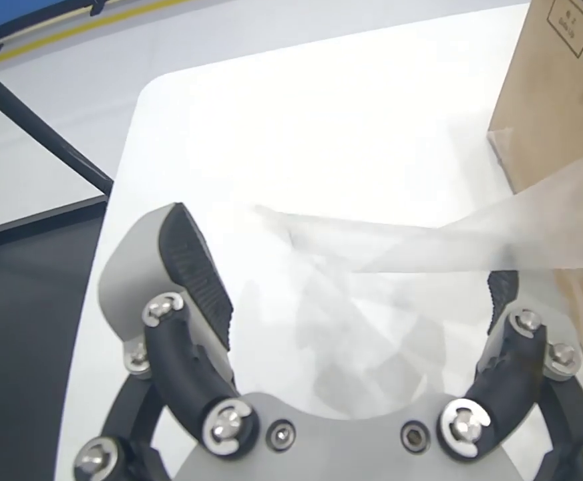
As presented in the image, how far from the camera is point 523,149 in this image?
17.6cm

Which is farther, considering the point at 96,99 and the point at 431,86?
the point at 96,99

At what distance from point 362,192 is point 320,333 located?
4.12 inches

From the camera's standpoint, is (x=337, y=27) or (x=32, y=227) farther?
(x=337, y=27)

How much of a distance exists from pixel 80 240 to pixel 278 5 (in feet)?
5.243

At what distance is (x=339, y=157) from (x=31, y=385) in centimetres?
53.4

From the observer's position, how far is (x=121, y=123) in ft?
4.601

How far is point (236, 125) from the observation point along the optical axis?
299mm

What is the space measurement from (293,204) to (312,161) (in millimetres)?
42

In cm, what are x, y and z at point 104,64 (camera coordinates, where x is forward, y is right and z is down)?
(165.6, -94.2, -88.1)

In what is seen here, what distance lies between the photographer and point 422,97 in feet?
0.844

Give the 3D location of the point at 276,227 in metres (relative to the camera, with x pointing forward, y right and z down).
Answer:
(0.242, -0.010, -0.010)

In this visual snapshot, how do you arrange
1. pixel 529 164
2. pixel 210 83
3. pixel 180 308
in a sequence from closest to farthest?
pixel 180 308, pixel 529 164, pixel 210 83

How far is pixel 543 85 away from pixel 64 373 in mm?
623

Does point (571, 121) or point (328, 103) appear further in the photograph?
point (328, 103)

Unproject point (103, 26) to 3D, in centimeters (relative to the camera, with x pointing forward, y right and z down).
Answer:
(186.5, -108.8, -122.6)

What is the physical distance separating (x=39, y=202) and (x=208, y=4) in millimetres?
1323

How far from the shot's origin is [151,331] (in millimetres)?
79

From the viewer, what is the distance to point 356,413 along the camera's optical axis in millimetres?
177

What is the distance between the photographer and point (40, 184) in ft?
4.403

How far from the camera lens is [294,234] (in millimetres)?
235

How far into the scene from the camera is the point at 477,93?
244 millimetres

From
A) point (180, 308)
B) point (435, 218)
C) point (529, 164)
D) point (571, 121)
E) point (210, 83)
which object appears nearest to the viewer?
point (180, 308)
